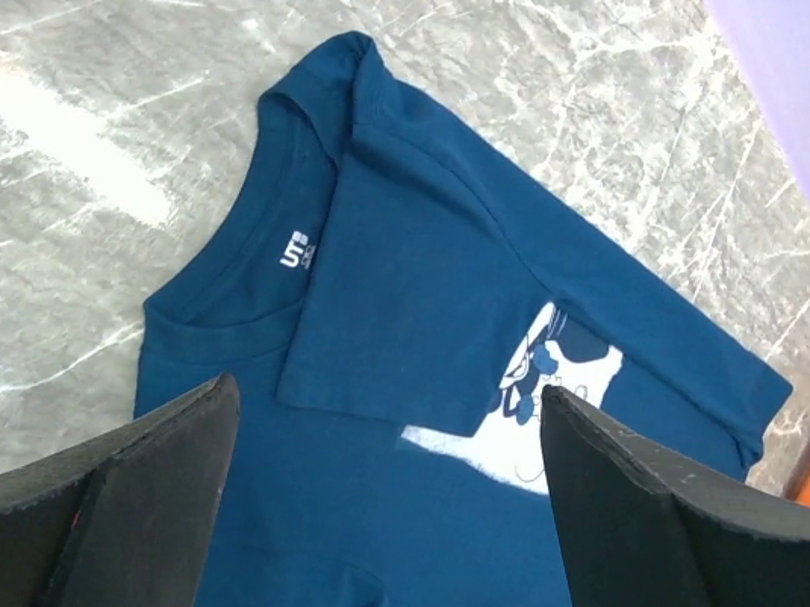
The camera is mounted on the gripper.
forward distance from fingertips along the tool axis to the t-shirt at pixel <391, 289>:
19 centimeters
